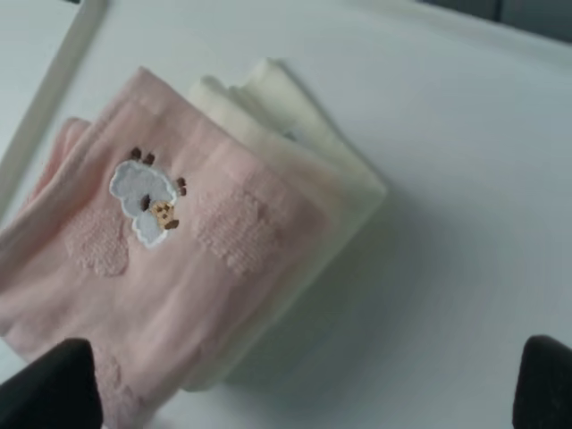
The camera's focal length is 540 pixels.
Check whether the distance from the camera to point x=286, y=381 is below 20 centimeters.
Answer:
Nope.
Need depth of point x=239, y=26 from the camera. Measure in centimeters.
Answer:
35.2 centimeters.
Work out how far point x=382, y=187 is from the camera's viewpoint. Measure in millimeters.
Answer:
311 millimeters.
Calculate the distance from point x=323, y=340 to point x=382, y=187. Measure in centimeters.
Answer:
9.3 centimeters.
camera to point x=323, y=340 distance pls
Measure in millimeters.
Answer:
307 millimeters.
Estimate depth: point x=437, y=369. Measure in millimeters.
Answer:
290 millimeters.
